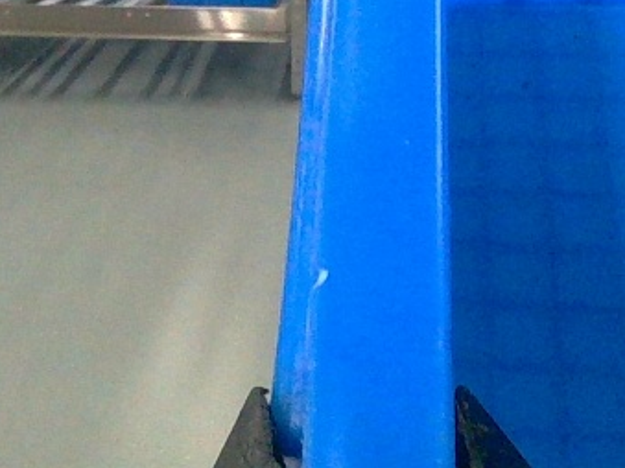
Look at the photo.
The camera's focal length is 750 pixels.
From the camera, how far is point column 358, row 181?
Roughly 0.090 meters
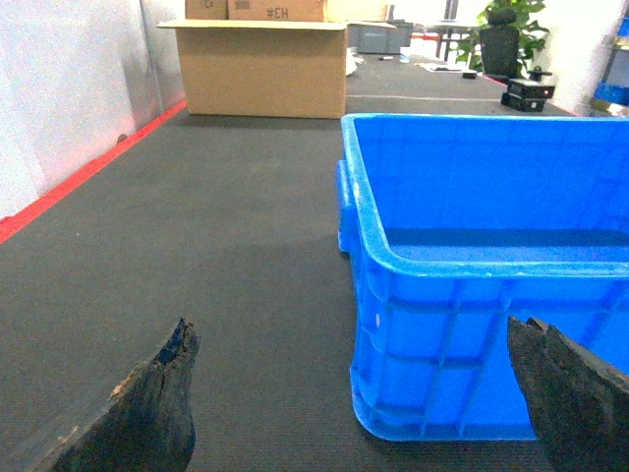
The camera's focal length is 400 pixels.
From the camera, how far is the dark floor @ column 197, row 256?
Roughly 0.515 meters
